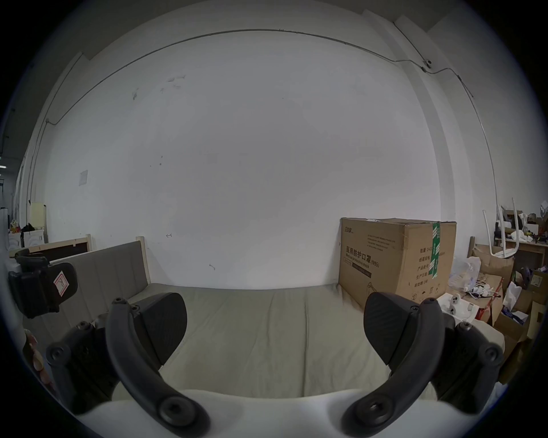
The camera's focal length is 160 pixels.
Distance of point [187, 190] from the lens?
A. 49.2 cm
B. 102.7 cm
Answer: B. 102.7 cm
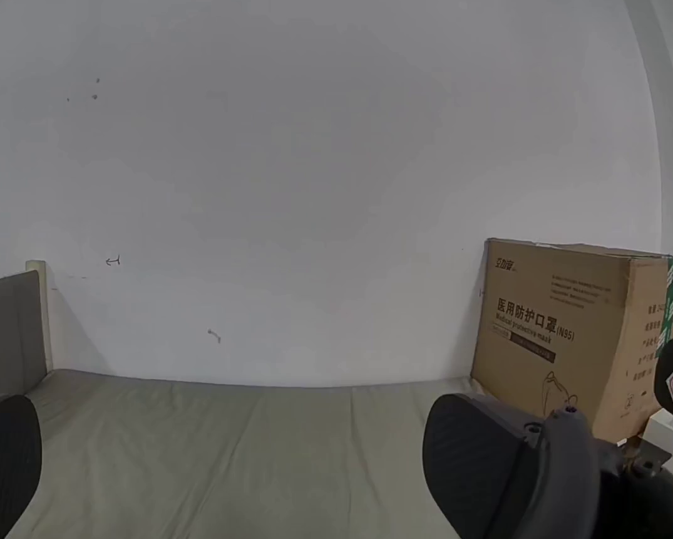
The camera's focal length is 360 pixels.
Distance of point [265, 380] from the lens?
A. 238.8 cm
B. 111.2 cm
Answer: B. 111.2 cm
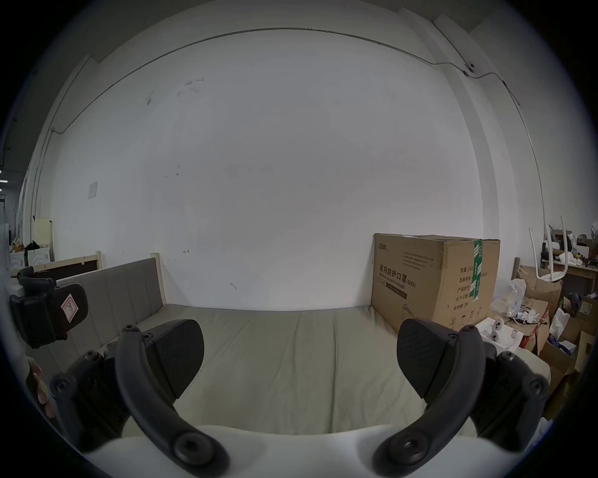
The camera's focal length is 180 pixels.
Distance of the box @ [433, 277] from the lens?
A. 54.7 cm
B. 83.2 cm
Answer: A. 54.7 cm
